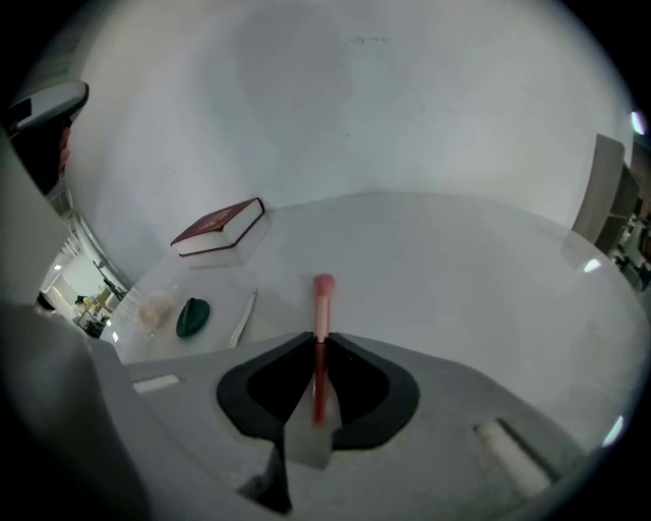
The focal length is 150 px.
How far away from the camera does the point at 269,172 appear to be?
12.29 inches

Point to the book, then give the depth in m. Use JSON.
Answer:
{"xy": [220, 226], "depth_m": 0.255}

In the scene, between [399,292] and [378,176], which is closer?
[399,292]

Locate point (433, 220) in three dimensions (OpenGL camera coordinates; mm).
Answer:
(167, 56, -202)

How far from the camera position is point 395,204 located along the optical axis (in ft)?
0.853

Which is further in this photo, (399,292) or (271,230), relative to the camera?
(271,230)

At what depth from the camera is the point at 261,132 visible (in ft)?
0.836

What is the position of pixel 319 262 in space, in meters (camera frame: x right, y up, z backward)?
(-0.005, -0.006, -0.188)

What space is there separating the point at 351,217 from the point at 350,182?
0.346 feet

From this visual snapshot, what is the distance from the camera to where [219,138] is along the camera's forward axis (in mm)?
262

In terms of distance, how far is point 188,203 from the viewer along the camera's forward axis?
0.385 metres

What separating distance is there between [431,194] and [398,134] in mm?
137

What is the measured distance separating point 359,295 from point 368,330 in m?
0.035

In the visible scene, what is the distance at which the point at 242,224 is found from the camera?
0.996 ft

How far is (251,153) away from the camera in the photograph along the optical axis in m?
0.285

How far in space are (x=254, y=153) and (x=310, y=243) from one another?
0.841 ft

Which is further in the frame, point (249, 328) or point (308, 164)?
point (308, 164)

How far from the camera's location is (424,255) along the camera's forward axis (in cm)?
15.9

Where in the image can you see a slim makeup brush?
[321, 296]
